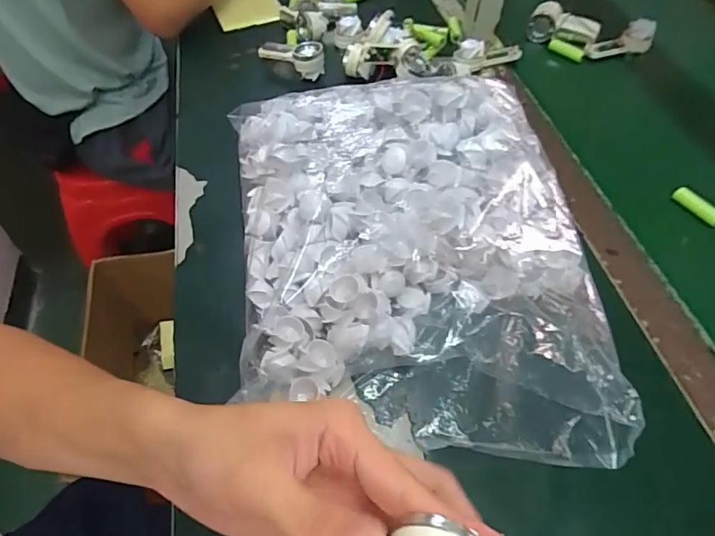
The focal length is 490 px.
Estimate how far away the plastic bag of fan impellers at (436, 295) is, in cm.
43.2
